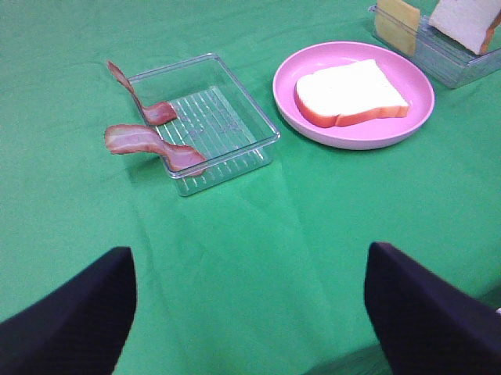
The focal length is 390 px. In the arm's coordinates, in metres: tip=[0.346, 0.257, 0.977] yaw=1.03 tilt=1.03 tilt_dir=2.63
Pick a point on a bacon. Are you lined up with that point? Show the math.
Bacon: at (124, 138)
Where the gripper would land if lowered vertically: below the picture
Gap right in the picture ≈ -0.133 m
Gap up in the picture ≈ 0.228 m
Picture right, in the arm's axes = (cos(yaw), sin(yaw)) = (cos(1.03), sin(1.03)) = (0.515, 0.857)
Picture up, in the arm's axes = (-sin(yaw), cos(yaw)) = (-0.857, 0.515)
Move = gap right · picture right + gap up · picture up = -0.133 · (0.515, 0.857) + 0.228 · (-0.857, 0.515) = (-0.264, 0.003) m
New position = tip + move = (0.346, 0.257) + (-0.264, 0.003) = (0.082, 0.260) m
Distance to move = √((-0.264)² + 0.003²) = 0.264 m
Lined up (within 0.02 m)? 0.264 ≥ 0.02, so no
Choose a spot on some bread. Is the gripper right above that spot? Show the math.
Bread: at (350, 94)
Where the gripper would land if lowered vertically: below the picture
Gap right in the picture ≈ 0.131 m
Gap up in the picture ≈ 0.349 m
Picture right, in the arm's axes = (cos(yaw), sin(yaw)) = (cos(1.03), sin(1.03)) = (0.515, 0.857)
Picture up, in the arm's axes = (-sin(yaw), cos(yaw)) = (-0.857, 0.515)
Move = gap right · picture right + gap up · picture up = 0.131 · (0.515, 0.857) + 0.349 · (-0.857, 0.515) = (-0.232, 0.292) m
New position = tip + move = (0.346, 0.257) + (-0.232, 0.292) = (0.114, 0.549) m
Distance to move = √((-0.232)² + 0.292²) = 0.373 m
Lined up (within 0.02 m)? 0.373 ≥ 0.02, so no
